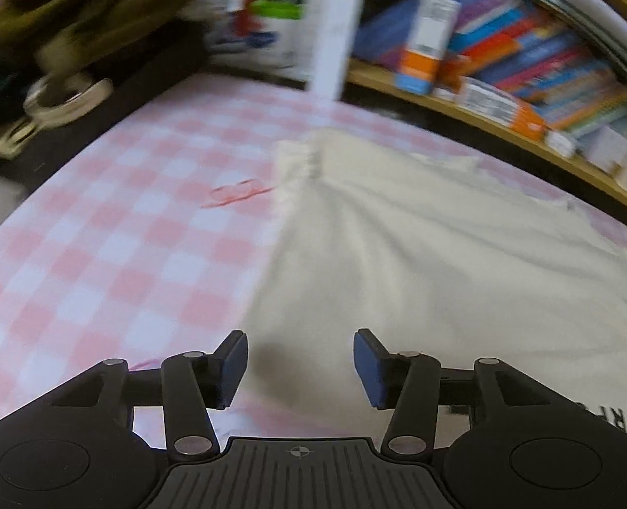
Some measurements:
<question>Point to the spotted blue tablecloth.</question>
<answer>Not in the image.</answer>
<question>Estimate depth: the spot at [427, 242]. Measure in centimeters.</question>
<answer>Around 29.9 centimeters.</answer>
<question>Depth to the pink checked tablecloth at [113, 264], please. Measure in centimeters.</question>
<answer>Around 21.9 centimeters.</answer>
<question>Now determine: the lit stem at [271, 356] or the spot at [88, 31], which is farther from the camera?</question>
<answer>Not in frame.</answer>
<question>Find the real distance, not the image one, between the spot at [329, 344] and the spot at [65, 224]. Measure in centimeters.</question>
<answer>Around 21.1 centimeters.</answer>
